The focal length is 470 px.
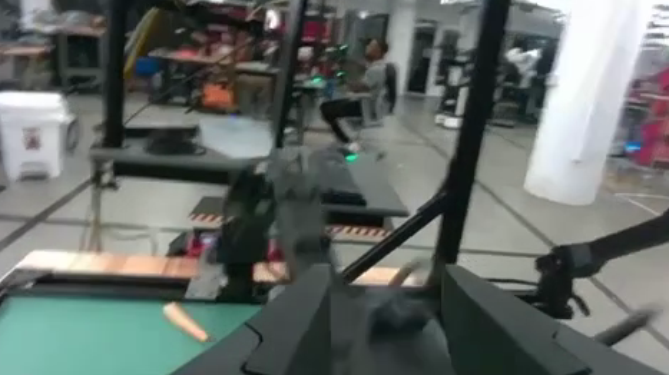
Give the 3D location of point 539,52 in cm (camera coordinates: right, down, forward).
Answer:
(247.4, -163.2, 556.8)

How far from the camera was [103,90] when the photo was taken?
3.568 feet

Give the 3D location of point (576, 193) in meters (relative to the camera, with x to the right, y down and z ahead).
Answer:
(2.286, 0.062, 4.303)

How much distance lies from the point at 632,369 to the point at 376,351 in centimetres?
18.1

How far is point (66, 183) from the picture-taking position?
3614 millimetres

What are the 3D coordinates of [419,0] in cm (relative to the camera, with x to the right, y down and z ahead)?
(100.2, -220.8, 552.4)

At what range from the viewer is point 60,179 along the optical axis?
12.127ft

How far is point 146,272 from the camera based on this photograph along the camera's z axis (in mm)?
855

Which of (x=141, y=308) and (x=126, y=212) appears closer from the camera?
(x=141, y=308)

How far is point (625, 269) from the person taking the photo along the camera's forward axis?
313.8cm

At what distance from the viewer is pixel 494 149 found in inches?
230.34

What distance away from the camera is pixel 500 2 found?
0.672m

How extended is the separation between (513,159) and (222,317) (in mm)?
5381

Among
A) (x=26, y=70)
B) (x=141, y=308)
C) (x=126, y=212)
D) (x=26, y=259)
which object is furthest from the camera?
(x=26, y=70)

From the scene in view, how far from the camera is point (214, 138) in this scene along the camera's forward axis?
1.262 metres

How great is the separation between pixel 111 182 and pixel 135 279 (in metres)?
0.440

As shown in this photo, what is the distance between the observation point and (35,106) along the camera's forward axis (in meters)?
3.485

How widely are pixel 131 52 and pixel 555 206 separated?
13.304 feet

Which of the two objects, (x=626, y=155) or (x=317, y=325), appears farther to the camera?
(x=626, y=155)

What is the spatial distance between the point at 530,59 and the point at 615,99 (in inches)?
67.36

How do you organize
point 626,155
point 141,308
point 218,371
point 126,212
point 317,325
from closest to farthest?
point 218,371 → point 317,325 → point 141,308 → point 126,212 → point 626,155

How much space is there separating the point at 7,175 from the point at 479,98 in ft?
13.160
